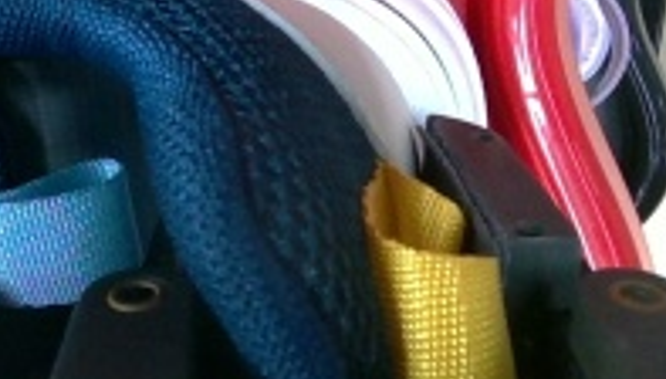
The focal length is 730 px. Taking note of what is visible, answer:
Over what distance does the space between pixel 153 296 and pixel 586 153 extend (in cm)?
10.9

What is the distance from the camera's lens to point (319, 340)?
0.071 metres

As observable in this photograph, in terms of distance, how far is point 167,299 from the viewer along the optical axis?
7.3 cm

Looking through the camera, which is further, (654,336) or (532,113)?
(532,113)

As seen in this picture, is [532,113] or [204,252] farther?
[532,113]

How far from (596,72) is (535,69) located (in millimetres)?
185

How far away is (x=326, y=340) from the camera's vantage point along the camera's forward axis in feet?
0.235

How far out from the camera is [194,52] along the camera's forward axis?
0.079 m

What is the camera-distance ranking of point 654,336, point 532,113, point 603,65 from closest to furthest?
point 654,336
point 532,113
point 603,65

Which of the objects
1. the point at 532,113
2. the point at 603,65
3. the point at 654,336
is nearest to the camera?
the point at 654,336

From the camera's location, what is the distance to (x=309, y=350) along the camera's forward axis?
7.1cm

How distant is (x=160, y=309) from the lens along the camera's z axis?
71 mm

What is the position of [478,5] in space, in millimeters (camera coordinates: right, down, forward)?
(30, -39, 153)

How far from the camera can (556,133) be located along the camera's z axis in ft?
0.507

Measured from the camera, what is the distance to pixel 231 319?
73 millimetres

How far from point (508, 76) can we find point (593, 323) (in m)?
0.091

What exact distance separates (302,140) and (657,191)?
0.306 metres

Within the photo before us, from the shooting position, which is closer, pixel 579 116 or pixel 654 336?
pixel 654 336

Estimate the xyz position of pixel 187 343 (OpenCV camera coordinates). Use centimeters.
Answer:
(-1.3, 1.4, 6.7)

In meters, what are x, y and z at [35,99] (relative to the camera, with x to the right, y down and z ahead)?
(-0.039, -0.012, 0.092)

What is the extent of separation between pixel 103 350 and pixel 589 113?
0.123 m

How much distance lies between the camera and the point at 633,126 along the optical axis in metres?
0.338
